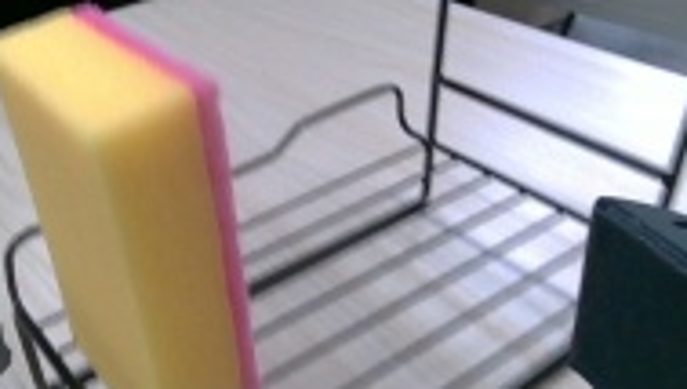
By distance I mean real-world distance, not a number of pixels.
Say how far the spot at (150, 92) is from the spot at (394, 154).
0.265 metres
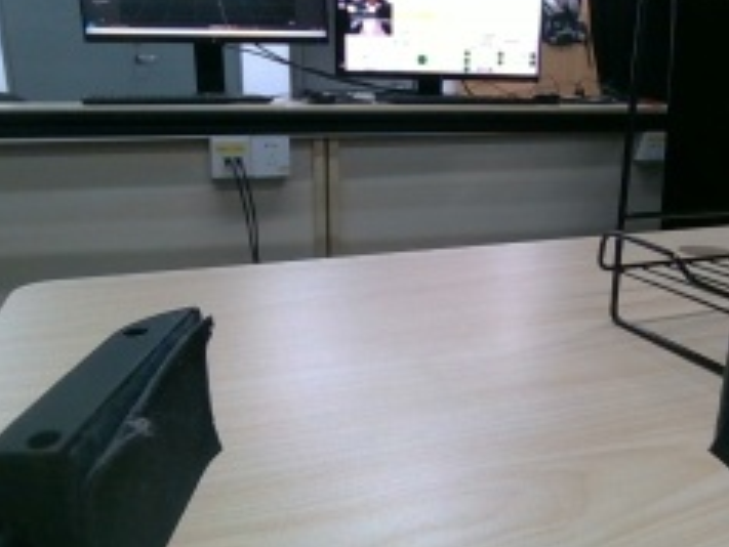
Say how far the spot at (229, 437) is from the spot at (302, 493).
0.052 metres
